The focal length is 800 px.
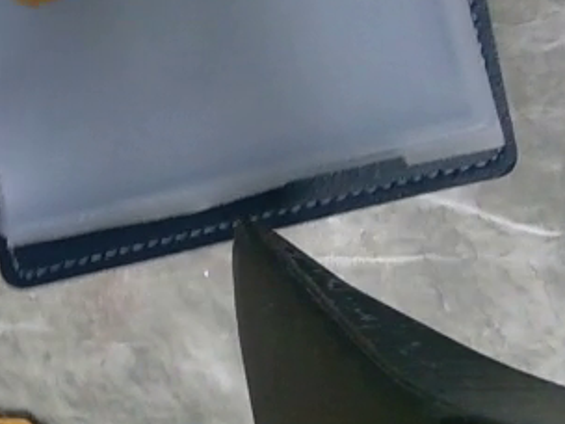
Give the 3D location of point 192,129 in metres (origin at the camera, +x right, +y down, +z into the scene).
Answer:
(-0.018, -0.017, 0.161)

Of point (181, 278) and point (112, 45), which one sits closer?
point (112, 45)

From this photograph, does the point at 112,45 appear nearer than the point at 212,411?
Yes

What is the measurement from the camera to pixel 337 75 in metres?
0.156

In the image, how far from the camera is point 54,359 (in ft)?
0.684

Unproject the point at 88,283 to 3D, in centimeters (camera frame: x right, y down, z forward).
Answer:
(-4.8, 1.8, 19.7)

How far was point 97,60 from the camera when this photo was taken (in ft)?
0.514

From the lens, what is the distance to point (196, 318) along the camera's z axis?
20.0 centimetres

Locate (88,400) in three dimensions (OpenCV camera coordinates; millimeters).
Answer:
(-52, 51, 214)

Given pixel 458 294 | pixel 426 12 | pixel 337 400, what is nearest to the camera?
pixel 337 400

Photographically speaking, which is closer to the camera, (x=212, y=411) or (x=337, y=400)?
(x=337, y=400)

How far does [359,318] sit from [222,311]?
10.1 centimetres

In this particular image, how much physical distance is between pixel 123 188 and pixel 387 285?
0.065 m

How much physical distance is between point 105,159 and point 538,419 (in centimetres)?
11.3

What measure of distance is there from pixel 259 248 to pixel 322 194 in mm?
39

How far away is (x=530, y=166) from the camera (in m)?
0.178

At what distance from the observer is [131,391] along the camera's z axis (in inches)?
8.34

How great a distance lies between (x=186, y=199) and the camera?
0.167 m

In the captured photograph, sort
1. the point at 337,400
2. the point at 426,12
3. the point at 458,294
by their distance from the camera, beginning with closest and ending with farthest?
the point at 337,400
the point at 426,12
the point at 458,294

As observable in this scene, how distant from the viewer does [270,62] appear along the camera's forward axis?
15.5cm

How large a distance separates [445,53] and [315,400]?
0.258 ft

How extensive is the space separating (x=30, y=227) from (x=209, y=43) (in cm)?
5.7

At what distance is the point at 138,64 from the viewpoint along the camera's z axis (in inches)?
6.16
